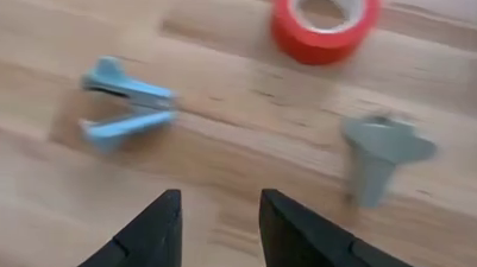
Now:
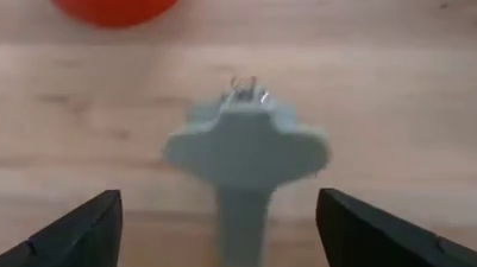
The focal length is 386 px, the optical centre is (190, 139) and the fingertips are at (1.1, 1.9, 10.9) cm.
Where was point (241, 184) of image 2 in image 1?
[385, 157]
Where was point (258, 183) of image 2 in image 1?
[393, 158]
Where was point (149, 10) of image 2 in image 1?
[332, 60]
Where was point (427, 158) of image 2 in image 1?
[472, 178]
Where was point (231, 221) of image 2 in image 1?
[371, 175]
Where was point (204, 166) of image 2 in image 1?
[370, 143]
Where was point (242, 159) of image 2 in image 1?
[392, 144]
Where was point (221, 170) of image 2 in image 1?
[378, 147]
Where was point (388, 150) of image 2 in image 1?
[451, 168]
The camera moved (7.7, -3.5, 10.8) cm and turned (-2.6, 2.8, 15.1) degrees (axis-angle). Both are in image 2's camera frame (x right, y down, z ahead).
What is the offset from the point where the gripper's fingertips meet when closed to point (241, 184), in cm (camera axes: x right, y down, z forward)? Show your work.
Match in image 1: (385, 157)
Lens distortion: small
Corrected for the turn = (385, 157) rotated by (2.6, -2.8, -15.1) degrees = (358, 92)
Disparity in x = 358 - 241 = 117 px
Pixels from centre = 358 - 190 = 168 px
Depth = (focal length * move right - pixels from centre * move ahead) / disparity = (386 * 7.7 - 168 * 10.8) / 117 = (2972.2 - 1814.4) / 117 = 1157.8 / 117 = 9.9 cm
Right of the camera = (x - centre x) * depth / focal length = (241 - 190) * 9.9 / 386 = 1.3 cm
Down from the camera = (y - centre y) * depth / focal length = (184 - 139) * 9.9 / 386 = 1.2 cm
From the fingertips = (right, down, depth) - fingertips = (1.3, 1.2, 9.9) - (1.1, 1.9, 10.9) = (0.2, -0.7, -1.0) cm
Would closing now pinch that exact spot? yes
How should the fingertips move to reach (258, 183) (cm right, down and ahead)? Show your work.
Match in image 1: (393, 158)
Lens distortion: small
Corrected for the turn = (393, 158) rotated by (2.6, -2.8, -15.1) degrees = (366, 91)
Disparity in x = 366 - 258 = 108 px
Pixels from centre = 366 - 190 = 176 px
Depth = (focal length * move right - pixels from centre * move ahead) / disparity = (386 * 7.7 - 176 * 10.8) / 108 = (2972.2 - 1900.8) / 108 = 1071.4 / 108 = 9.9 cm
Right of the camera = (x - centre x) * depth / focal length = (258 - 190) * 9.9 / 386 = 1.7 cm
Down from the camera = (y - centre y) * depth / focal length = (183 - 139) * 9.9 / 386 = 1.1 cm
From the fingertips = (right, down, depth) - fingertips = (1.7, 1.1, 9.9) - (1.1, 1.9, 10.9) = (0.6, -0.8, -1.0) cm
Would closing now pinch that exact spot? maybe
